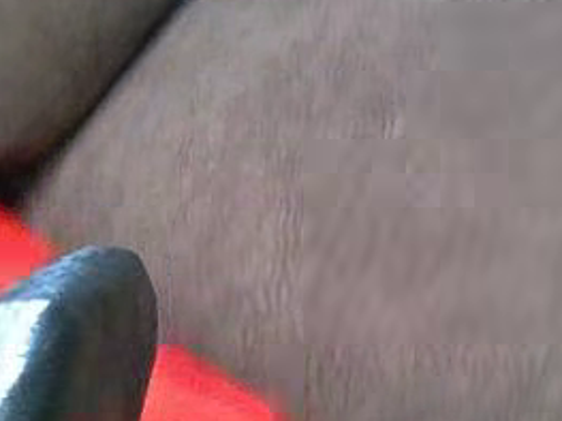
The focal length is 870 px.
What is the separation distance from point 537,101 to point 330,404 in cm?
8.8

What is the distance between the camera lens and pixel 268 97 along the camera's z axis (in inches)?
10.09

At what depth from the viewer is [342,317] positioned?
0.205 m

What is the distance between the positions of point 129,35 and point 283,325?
0.449ft

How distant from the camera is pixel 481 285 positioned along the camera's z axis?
189mm

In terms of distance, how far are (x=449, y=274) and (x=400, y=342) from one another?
0.019 meters

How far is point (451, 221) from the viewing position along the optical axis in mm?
201

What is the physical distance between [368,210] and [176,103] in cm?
9.1

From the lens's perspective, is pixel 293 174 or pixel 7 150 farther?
pixel 7 150

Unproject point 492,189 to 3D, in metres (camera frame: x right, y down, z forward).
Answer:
(0.049, -0.005, 0.200)

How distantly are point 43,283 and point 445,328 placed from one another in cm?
12.6

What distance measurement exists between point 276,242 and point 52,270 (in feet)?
0.469

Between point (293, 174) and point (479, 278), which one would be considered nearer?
point (479, 278)

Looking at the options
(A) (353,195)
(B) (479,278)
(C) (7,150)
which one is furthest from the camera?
(C) (7,150)

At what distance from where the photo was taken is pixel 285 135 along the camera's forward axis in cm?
24.4

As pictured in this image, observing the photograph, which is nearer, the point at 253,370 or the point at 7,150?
the point at 253,370

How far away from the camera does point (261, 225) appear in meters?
0.231

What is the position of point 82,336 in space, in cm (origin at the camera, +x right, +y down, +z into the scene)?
(-1.7, 1.1, 7.4)

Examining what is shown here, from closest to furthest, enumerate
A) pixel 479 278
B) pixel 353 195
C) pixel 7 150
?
pixel 479 278 → pixel 353 195 → pixel 7 150

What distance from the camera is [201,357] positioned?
0.754ft

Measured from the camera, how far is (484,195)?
20.0cm

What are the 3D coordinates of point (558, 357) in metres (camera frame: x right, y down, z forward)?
(0.057, 0.030, 0.173)

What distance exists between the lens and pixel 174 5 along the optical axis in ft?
1.024
